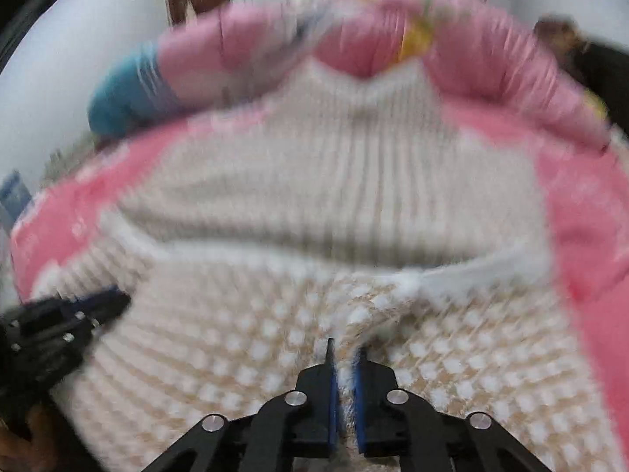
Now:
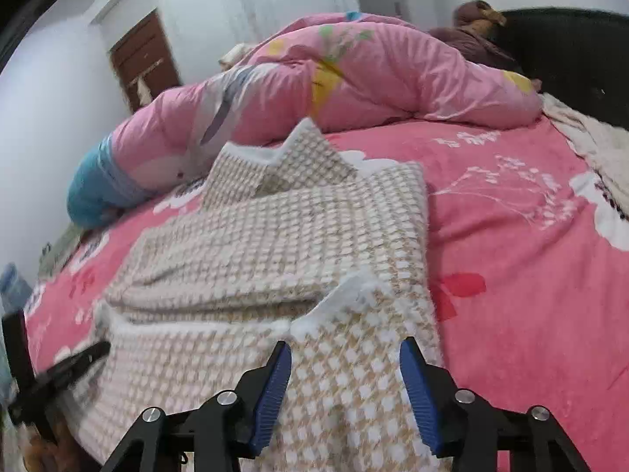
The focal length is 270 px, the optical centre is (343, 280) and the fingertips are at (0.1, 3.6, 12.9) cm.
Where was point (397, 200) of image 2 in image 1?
[517, 179]
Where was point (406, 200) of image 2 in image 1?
[524, 182]
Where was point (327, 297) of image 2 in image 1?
[485, 261]
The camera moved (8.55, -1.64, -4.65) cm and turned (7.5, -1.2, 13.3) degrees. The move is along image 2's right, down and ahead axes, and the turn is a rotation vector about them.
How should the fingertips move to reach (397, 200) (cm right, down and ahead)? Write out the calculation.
Same point in image 1: (517, 179)
Lens distortion: too large to triangulate
Depth ≈ 23.8 cm
Right of the camera ≈ 5.0 cm
Down from the camera ≈ -7.4 cm
Offset = (right, down, depth) − fingertips = (5.0, -7.4, 23.8) − (0.1, 3.6, 12.9) = (4.9, -11.0, 10.9) cm
Between the fingers? no
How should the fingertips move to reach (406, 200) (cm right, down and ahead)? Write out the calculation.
Same point in image 1: (524, 182)
Lens distortion: too large to triangulate
Depth ≈ 23.6 cm
Right of the camera ≈ 5.7 cm
Down from the camera ≈ -7.4 cm
Offset = (right, down, depth) − fingertips = (5.7, -7.4, 23.6) − (0.1, 3.6, 12.9) = (5.6, -11.0, 10.7) cm
Between the fingers? no
